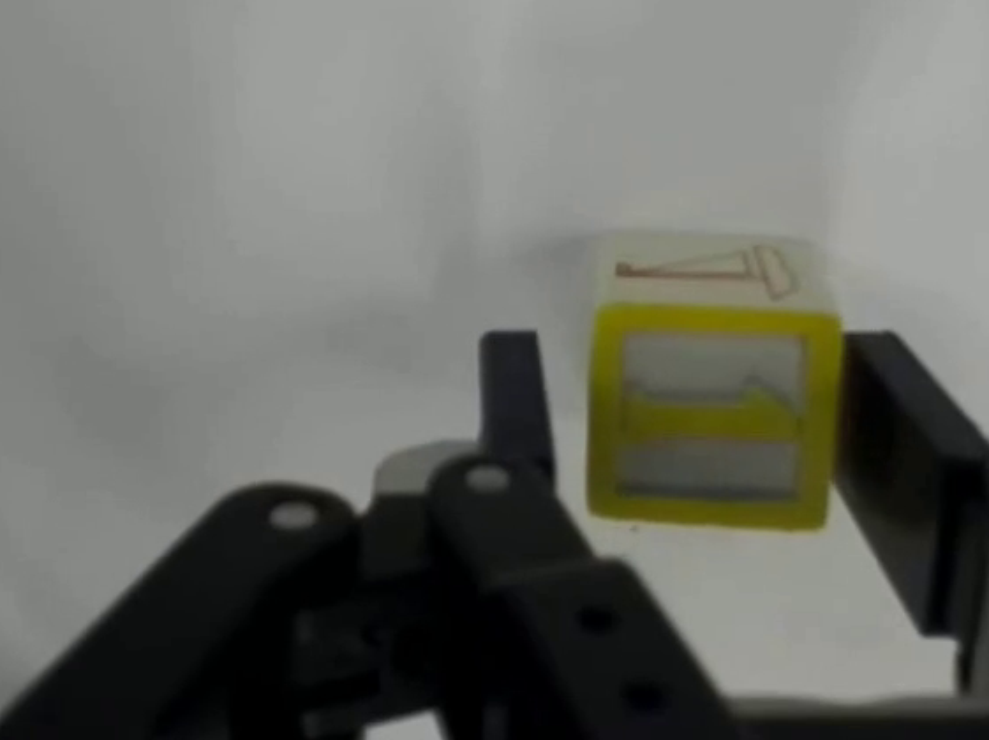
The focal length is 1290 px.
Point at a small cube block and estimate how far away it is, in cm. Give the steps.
Location: (714, 418)
Edge pixels: (588, 372), (839, 389)
Size in pixels = √((839 - 588)² + (389 - 372)²) = 252 px
True size ≈ 3.1 cm
Depth = focal length × true size / size in pixels = 1290 × 3.1 / 252 = 15.9 cm
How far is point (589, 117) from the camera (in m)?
0.18
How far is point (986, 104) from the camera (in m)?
0.17
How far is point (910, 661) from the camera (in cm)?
19.9
